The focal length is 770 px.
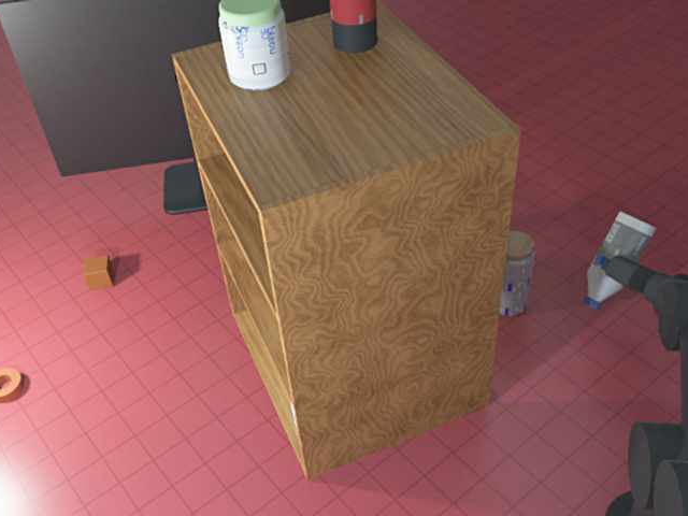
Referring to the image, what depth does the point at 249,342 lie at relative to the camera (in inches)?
52.93

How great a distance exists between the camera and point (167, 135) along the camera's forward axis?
5.192ft

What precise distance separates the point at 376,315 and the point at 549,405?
0.412m

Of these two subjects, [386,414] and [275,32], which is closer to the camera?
[275,32]

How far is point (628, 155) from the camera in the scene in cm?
167.8

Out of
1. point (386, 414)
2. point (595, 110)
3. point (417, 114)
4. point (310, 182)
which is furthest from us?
point (595, 110)

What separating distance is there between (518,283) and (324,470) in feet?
1.476

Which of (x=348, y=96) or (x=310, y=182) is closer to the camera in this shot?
(x=310, y=182)

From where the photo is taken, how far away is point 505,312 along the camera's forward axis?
1.356 m

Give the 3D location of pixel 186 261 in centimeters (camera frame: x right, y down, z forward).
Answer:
(-31.1, 0.7, 151.7)

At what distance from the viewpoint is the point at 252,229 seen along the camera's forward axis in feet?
3.399

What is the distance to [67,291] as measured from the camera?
1476 mm

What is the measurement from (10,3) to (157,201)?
48.9 centimetres

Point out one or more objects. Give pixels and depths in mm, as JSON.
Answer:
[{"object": "jar", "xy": [255, 42], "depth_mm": 914}, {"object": "block", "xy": [98, 272], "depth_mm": 1446}, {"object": "bottle", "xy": [620, 244], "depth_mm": 1263}]

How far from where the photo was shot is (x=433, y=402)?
3.804 feet

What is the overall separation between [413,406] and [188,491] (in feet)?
1.179

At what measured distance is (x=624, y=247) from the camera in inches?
49.64

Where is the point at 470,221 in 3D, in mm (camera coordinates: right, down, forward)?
(152, -43, 935)
